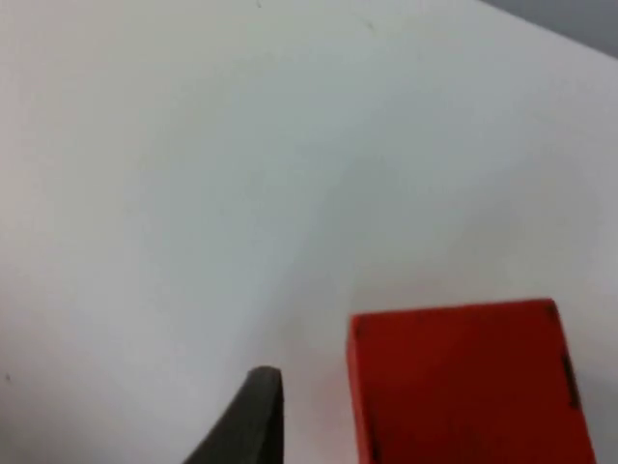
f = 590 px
Need to know the nearer one: the spot at (x=471, y=273) or the spot at (x=96, y=23).
spot at (x=471, y=273)
Please tell me the depth of the spot at (x=320, y=219) as seen from the camera. In cm, please.
19.9
Which of the spot at (x=561, y=403) or the spot at (x=243, y=344) is the shorter distance from the camera?
spot at (x=561, y=403)
I need to know which is nearer the camera, the spot at (x=147, y=361) or the spot at (x=362, y=354).
spot at (x=362, y=354)
